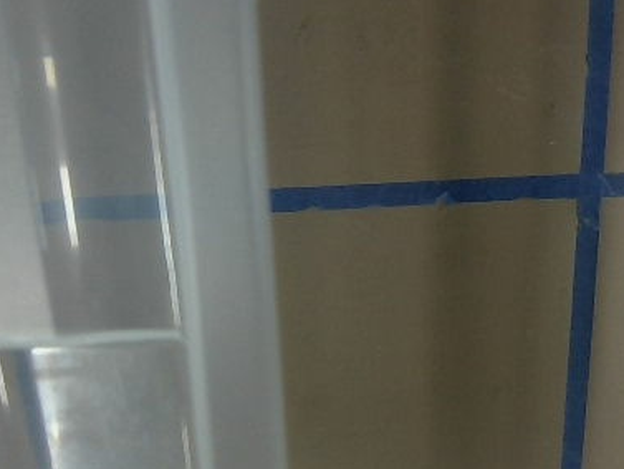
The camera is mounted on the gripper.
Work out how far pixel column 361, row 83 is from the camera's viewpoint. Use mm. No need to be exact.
The camera sees pixel column 361, row 83 at a depth of 300 millimetres.
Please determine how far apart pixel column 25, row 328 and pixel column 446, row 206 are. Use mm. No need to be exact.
Pixel column 446, row 206 lies at a distance from pixel column 25, row 328 of about 180 millimetres.
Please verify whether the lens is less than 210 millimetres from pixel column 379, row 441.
No
